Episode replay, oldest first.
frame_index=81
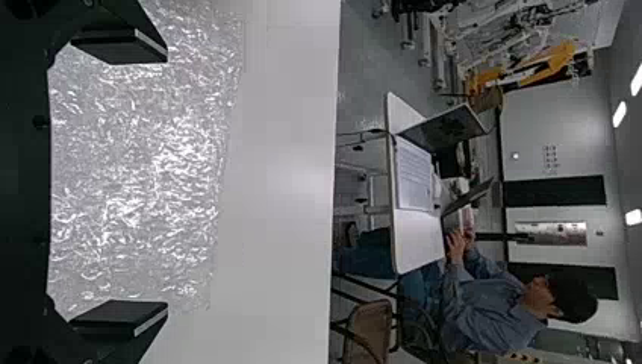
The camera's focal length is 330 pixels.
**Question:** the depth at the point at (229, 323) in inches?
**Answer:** about 14.0 in

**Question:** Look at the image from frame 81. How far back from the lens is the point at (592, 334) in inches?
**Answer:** about 246.9 in

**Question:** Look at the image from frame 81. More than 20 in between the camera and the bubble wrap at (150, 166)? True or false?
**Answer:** false

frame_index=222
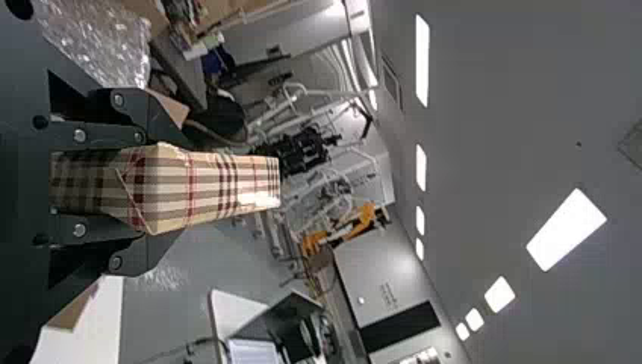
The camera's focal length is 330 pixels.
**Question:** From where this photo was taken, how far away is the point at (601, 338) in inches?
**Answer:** about 103.5 in

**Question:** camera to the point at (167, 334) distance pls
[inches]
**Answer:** about 72.1 in

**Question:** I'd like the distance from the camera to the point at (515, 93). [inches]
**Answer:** about 102.6 in

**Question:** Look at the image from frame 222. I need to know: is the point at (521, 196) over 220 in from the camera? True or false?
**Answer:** false

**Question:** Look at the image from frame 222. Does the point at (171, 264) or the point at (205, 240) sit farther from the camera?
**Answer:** the point at (205, 240)

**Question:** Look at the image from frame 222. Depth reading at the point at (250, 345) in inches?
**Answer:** about 41.0 in

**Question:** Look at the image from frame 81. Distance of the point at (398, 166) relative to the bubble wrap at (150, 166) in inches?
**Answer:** about 35.0 in

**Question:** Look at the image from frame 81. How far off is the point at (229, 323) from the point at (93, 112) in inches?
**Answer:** about 9.6 in

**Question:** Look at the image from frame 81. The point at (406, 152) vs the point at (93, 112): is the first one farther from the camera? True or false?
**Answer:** true

